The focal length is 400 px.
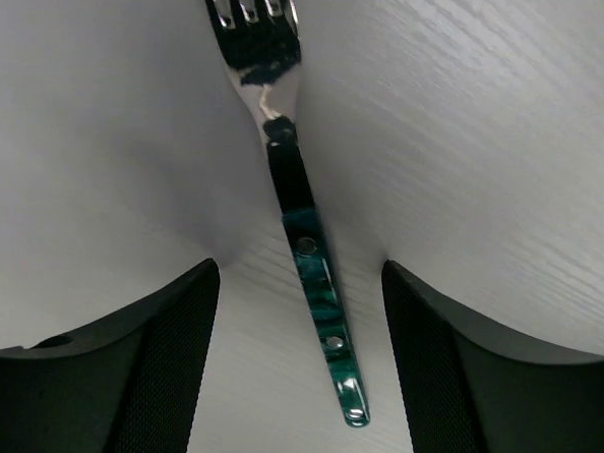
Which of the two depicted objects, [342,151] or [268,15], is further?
[342,151]

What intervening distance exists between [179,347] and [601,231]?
5.65 inches

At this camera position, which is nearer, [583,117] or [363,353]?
[583,117]

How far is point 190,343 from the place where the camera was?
11.4 centimetres

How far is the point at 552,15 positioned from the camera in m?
0.107

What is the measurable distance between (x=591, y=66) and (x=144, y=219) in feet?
0.496

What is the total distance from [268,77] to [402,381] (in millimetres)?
99

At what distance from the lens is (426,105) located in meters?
0.121

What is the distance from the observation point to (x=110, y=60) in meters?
0.121

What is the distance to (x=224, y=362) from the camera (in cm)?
17.8

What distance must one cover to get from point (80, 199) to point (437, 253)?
0.131 metres

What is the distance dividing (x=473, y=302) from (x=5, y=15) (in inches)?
7.24

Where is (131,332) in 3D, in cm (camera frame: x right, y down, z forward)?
(-3.4, 2.1, 8.1)

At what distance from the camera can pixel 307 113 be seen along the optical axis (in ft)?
0.407

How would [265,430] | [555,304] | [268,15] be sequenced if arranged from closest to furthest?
1. [268,15]
2. [555,304]
3. [265,430]

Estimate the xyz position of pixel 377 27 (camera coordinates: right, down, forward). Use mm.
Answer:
(21, -56, 111)

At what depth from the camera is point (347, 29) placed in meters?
0.112

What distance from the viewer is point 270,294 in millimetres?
158

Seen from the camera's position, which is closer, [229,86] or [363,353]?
[229,86]

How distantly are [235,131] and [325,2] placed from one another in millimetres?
47

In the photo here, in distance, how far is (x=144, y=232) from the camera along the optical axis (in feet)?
0.486

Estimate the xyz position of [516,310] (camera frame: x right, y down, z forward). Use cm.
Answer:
(8.4, 3.3, 15.5)

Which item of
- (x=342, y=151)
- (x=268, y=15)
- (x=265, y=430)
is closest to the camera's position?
(x=268, y=15)
